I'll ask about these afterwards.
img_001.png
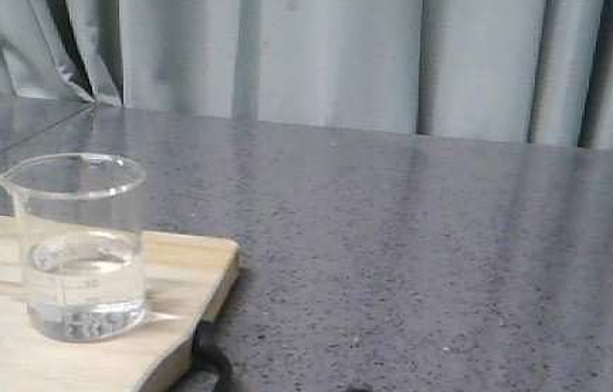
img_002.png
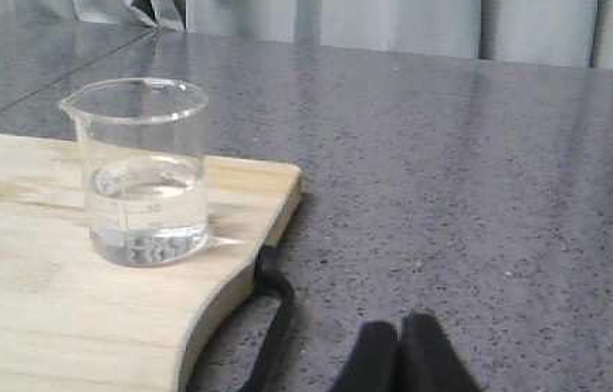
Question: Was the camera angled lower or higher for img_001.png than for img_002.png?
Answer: higher

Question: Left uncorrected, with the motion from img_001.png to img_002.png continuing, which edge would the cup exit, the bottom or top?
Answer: top

